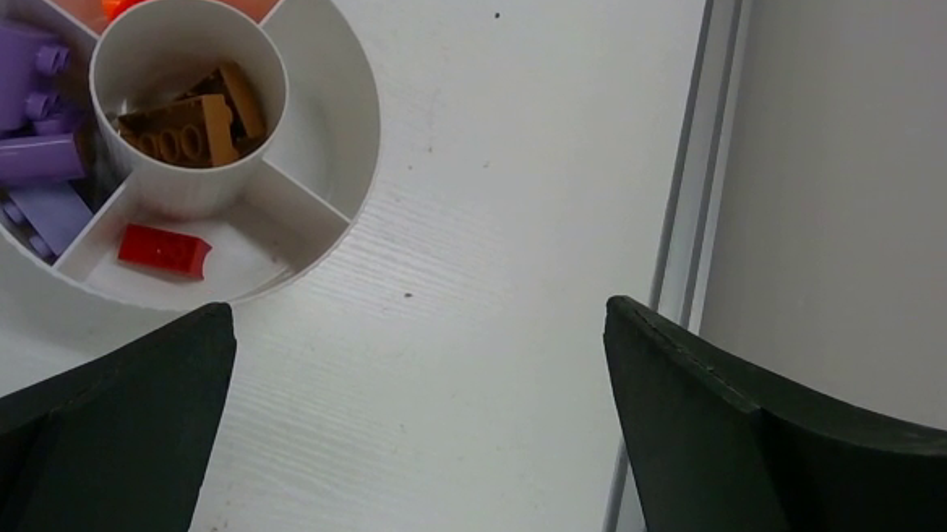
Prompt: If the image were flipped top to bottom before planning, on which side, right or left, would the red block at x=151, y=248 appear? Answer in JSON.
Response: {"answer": "left"}

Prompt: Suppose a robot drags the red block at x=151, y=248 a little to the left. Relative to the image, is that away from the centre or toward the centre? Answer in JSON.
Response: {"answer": "away from the centre"}

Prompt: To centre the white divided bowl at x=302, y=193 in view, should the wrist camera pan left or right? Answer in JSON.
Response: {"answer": "left"}

